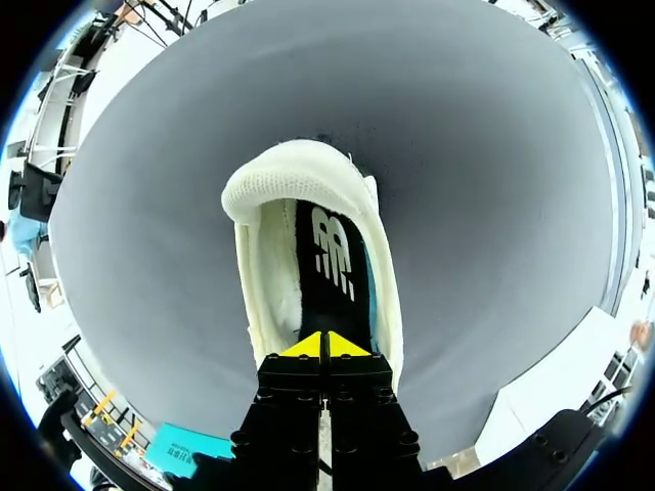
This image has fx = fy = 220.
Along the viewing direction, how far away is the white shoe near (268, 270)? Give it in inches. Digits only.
4.5
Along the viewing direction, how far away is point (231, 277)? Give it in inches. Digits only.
7.6
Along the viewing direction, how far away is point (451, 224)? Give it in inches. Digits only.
6.7
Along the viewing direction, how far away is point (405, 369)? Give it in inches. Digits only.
8.2
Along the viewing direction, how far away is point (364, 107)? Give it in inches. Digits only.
6.0
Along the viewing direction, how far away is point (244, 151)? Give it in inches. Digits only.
6.5
